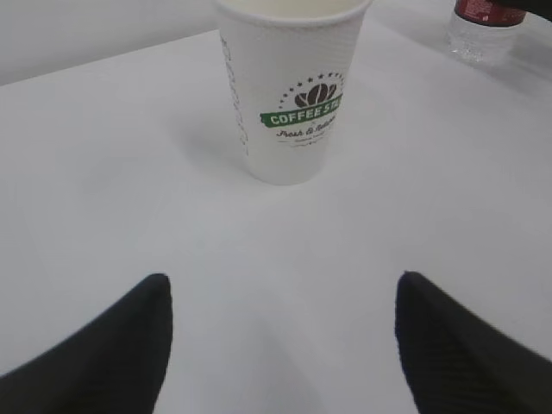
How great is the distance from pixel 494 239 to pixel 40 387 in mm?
245

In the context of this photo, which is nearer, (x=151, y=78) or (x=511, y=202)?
(x=511, y=202)

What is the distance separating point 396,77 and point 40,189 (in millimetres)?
302

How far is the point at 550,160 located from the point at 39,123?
0.377 meters

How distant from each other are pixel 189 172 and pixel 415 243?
152mm

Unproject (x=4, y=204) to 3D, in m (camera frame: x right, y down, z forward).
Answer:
(-0.166, 0.007, 0.263)

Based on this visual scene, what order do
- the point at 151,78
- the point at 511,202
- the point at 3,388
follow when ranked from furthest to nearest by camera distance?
the point at 151,78 > the point at 511,202 > the point at 3,388

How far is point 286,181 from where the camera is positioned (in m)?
0.279

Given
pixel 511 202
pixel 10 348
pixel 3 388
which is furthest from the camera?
pixel 511 202

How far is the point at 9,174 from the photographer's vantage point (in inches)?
11.20

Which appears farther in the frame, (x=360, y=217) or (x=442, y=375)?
(x=360, y=217)

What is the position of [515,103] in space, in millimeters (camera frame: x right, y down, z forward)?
(199, -75, 357)

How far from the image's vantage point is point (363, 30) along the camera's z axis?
45.7cm

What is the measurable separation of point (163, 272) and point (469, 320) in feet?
0.574

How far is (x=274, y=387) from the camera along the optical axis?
18.7 centimetres

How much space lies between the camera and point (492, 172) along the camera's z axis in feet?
0.962

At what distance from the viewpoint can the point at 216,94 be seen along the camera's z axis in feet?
1.192

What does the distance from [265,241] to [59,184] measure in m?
0.143

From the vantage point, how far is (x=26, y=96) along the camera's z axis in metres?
0.355

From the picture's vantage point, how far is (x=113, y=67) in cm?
39.2

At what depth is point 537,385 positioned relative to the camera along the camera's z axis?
0.067m

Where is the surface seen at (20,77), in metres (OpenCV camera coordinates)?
(-0.231, -0.105, 0.386)
